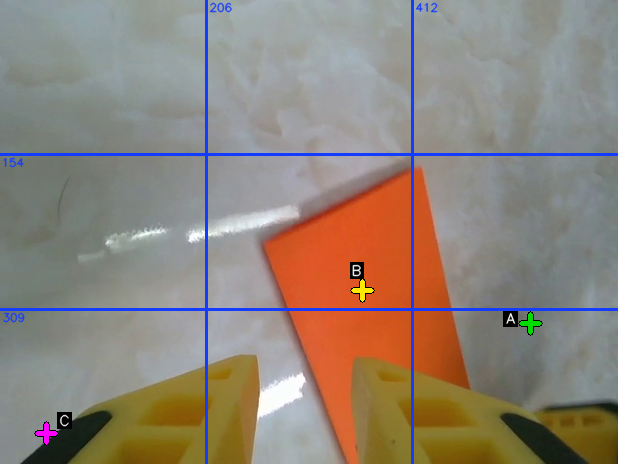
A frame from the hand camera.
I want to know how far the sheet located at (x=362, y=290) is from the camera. roughly 17.8 cm
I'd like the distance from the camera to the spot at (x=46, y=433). roughly 11.2 cm
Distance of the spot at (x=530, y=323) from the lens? roughly 26.7 cm
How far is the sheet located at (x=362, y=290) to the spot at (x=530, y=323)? roughly 16.5 cm
